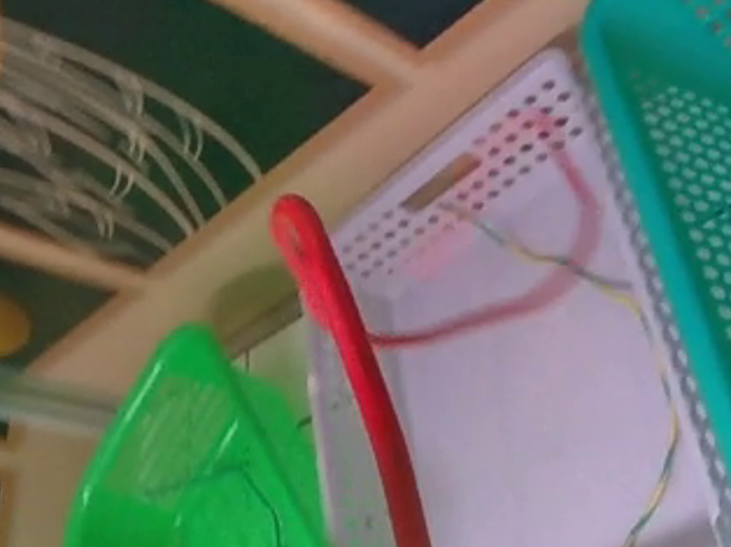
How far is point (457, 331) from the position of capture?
648 millimetres

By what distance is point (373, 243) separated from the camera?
2.185ft

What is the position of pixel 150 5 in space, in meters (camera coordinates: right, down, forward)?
(-0.126, -0.157, 0.554)

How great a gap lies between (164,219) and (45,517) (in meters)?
0.41

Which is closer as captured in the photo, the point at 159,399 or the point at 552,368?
the point at 552,368

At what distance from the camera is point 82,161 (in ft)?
2.23

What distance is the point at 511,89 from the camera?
22.03 inches

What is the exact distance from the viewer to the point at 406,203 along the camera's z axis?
635mm

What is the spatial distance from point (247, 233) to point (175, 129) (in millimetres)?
141

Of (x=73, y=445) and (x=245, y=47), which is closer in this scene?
(x=245, y=47)

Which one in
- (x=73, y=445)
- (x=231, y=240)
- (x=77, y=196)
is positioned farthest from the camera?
(x=73, y=445)

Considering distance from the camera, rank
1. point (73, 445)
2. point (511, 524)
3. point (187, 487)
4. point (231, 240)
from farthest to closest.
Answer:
1. point (73, 445)
2. point (187, 487)
3. point (231, 240)
4. point (511, 524)

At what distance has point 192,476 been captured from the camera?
2.765 feet

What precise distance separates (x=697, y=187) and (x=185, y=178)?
39.5 cm

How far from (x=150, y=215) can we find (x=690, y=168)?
440 mm

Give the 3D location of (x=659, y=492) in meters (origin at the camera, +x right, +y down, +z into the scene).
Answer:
(0.160, 0.119, 0.487)

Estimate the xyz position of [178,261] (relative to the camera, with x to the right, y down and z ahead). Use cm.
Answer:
(-16.1, -0.9, 80.6)

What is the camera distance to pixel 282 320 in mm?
845

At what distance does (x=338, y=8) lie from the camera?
0.56m

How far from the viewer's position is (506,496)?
1.869 feet

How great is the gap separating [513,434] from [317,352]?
0.492 feet

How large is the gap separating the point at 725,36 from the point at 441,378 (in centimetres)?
29.0
